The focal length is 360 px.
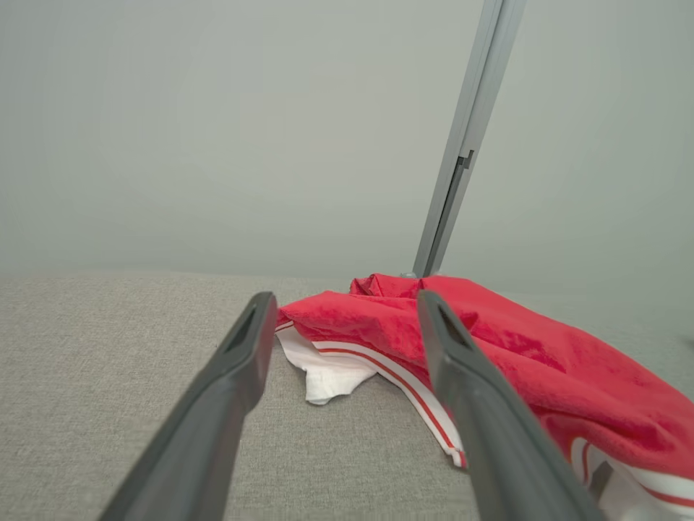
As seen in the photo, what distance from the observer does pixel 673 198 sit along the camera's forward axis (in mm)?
739

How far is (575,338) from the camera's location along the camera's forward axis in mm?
286

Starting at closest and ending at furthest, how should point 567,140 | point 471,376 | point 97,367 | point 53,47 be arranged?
point 471,376 < point 97,367 < point 53,47 < point 567,140

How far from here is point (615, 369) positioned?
10.70 inches

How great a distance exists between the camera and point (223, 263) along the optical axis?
67.1cm

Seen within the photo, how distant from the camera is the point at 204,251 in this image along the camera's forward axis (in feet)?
2.148

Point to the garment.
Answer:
(543, 375)

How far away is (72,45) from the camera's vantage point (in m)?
0.475

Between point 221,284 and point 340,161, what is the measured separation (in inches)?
12.60

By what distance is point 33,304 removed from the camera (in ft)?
1.066

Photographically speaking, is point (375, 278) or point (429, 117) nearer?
point (375, 278)

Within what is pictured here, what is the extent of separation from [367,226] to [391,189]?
8.1 cm

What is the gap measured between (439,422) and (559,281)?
0.709 metres

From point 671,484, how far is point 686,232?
35.75 inches

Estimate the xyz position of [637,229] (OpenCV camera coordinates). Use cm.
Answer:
(65.1, -6.8, 76.7)

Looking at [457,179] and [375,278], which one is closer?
[375,278]

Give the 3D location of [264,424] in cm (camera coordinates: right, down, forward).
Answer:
(-5.3, 10.7, 23.5)

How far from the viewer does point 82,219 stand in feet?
1.943
